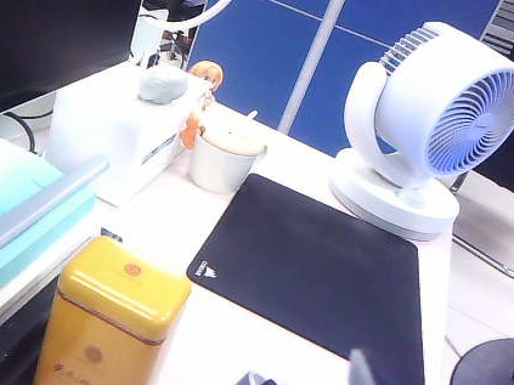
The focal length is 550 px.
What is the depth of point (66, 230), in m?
0.499
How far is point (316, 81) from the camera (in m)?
2.654
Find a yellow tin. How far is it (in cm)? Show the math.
Location: (109, 337)
Edges: (49, 316), (157, 361)
Span in pixels = √((157 - 49)² + (361 - 316)²) = 117 px
Real span ≈ 8.2 cm
Depth = focal length × real span / span in pixels = 550 × 8.2 / 117 = 38.5 cm
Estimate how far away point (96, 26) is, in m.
0.538
